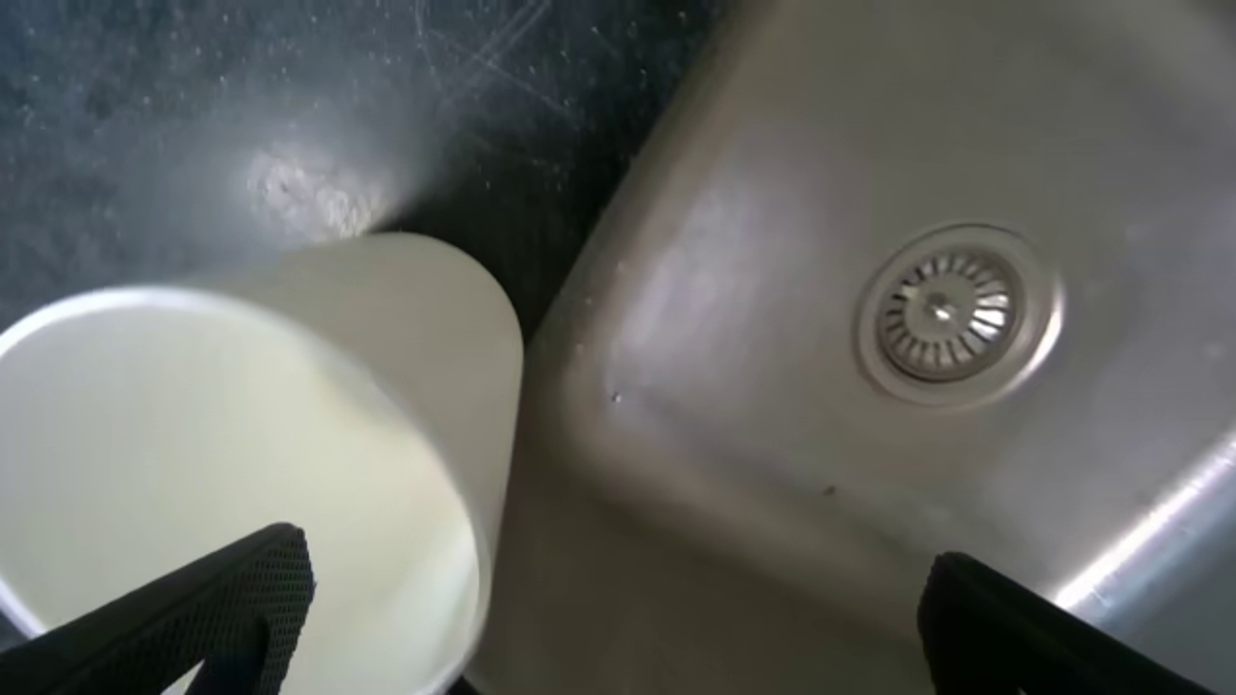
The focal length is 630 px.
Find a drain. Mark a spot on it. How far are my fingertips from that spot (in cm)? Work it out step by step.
Where the fingertips would meet: pixel (618, 577), depth ~ 9.7 cm
Drain: pixel (958, 317), depth ~ 36.0 cm
Ahead = object depth - fingertip depth = 36.0 - 9.7 = 26.3 cm
Right of the fingertips ~ 19.5 cm
Down from the fingertips ~ -5.5 cm
Total distance = sqrt(ahead**2 + right**2 + down**2) = sqrt(26.3**2 + 19.5**2 + (-5.5)**2) = 33.2 cm
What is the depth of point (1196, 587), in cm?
36.9
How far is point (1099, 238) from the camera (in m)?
0.338
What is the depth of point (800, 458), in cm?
38.5
